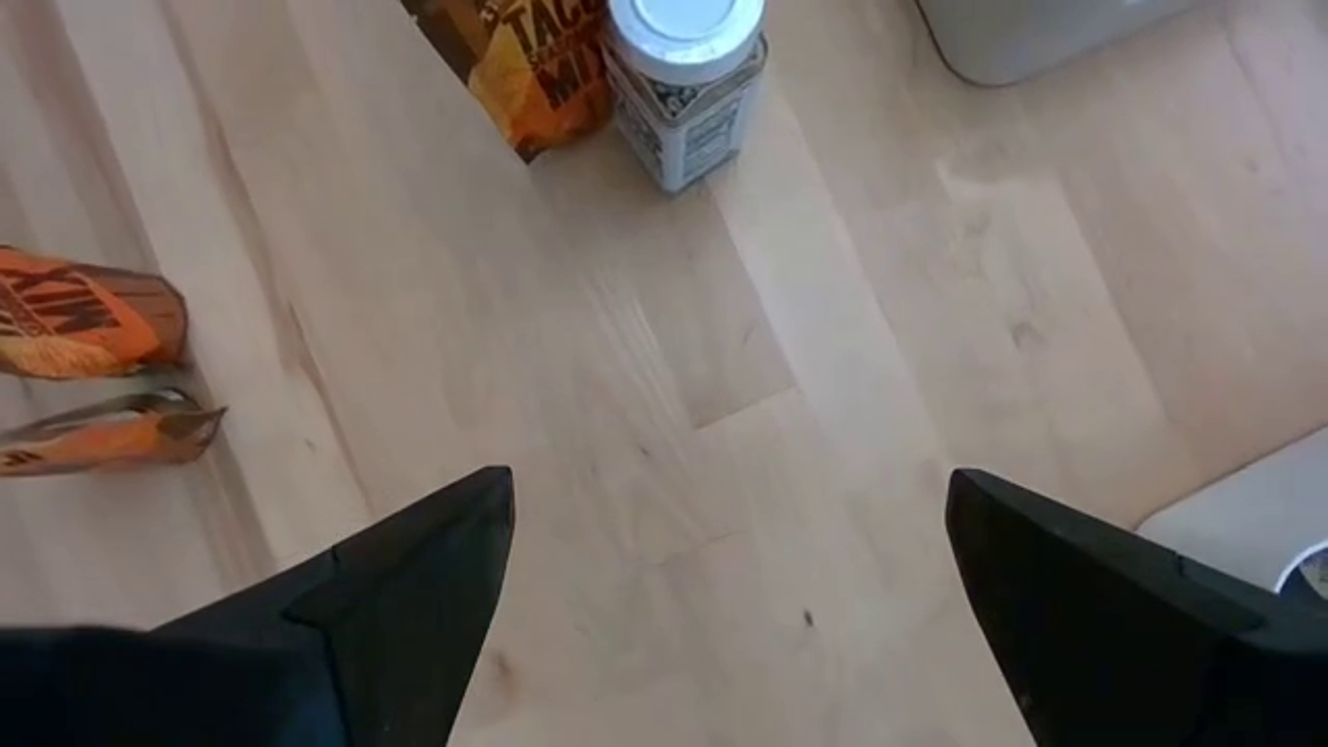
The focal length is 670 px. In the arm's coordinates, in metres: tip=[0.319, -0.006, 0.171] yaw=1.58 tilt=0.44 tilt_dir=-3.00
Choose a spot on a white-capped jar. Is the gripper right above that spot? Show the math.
White-capped jar: pixel (685, 50)
Where the gripper would land: (716, 451)
Gap right in the image: about -0.010 m
Gap up in the image: about 0.114 m
Image right, in the arm's axes = (cos(yaw), sin(yaw)) = (cos(1.58), sin(1.58)) = (-0.009, 1.000)
Image up, in the arm's axes = (-sin(yaw), cos(yaw)) = (-1.000, -0.009)
Move = gap right * image right + gap up * image up = -0.010 * (-0.009, 1.000) + 0.114 * (-1.000, -0.009) = (-0.114, -0.011) m
Goal = tip + move = (0.319, -0.006) + (-0.114, -0.011) = (0.205, -0.017) m
Length of the move = sqrt((-0.114)^2 + (-0.011)^2) = 0.115 m
Lined up (within 0.02 m)? 0.115 >= 0.02, so no
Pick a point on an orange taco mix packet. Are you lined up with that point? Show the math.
Orange taco mix packet: pixel (94, 320)
Where the gripper would land: (716, 451)
Gap right in the image: about -0.230 m
Gap up in the image: about 0.048 m
Image right, in the arm's axes = (cos(yaw), sin(yaw)) = (cos(1.58), sin(1.58)) = (-0.009, 1.000)
Image up, in the arm's axes = (-sin(yaw), cos(yaw)) = (-1.000, -0.009)
Move = gap right * image right + gap up * image up = -0.230 * (-0.009, 1.000) + 0.048 * (-1.000, -0.009) = (-0.046, -0.230) m
Goal = tip + move = (0.319, -0.006) + (-0.046, -0.230) = (0.273, -0.236) m
Length of the move = sqrt((-0.046)^2 + (-0.230)^2) = 0.235 m
Lined up (within 0.02 m)? 0.235 >= 0.02, so no
